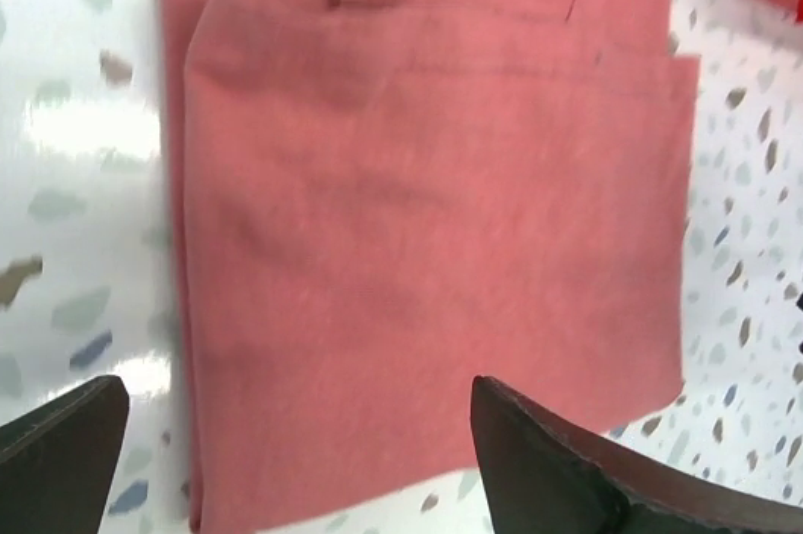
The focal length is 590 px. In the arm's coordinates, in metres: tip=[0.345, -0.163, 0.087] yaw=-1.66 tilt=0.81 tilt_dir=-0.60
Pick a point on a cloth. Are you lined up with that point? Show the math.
Cloth: at (428, 185)
Going straight down, the gripper lands at: (211, 330)
Offset right in the image ≈ 0.090 m
Offset up in the image ≈ 0.052 m
Image right, in the arm's axes = (cos(yaw), sin(yaw)) = (cos(-1.66), sin(-1.66)) = (-0.089, -0.996)
Image up, in the arm's axes = (-sin(yaw), cos(yaw)) = (0.996, -0.089)
Move = offset right * image right + offset up * image up = 0.090 * (-0.089, -0.996) + 0.052 * (0.996, -0.089) = (0.044, -0.094) m
Goal = tip + move = (0.345, -0.163) + (0.044, -0.094) = (0.389, -0.257) m
Length of the move = sqrt(0.044^2 + (-0.094)^2) = 0.104 m
Lined up (within 0.02 m)? 0.104 >= 0.02, so no
